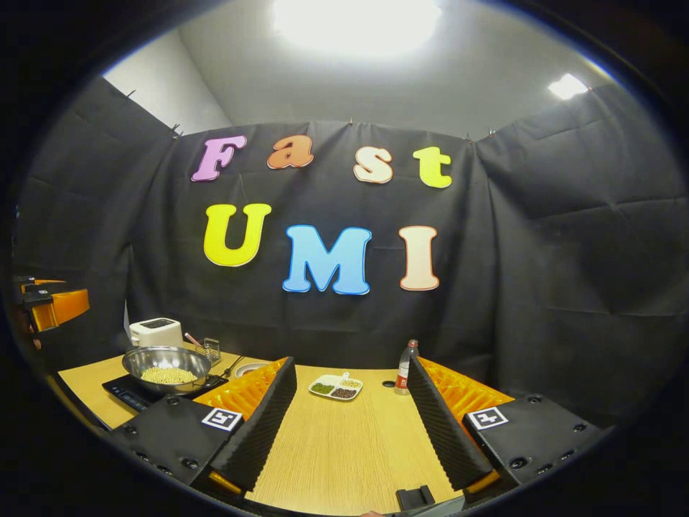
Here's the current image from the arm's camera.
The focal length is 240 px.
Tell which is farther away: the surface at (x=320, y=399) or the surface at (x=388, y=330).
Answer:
the surface at (x=388, y=330)
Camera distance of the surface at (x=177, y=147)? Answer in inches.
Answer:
40.6 in
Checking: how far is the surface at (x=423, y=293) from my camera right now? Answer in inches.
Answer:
36.0 in
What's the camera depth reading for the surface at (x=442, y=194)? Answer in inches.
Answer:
38.7 in
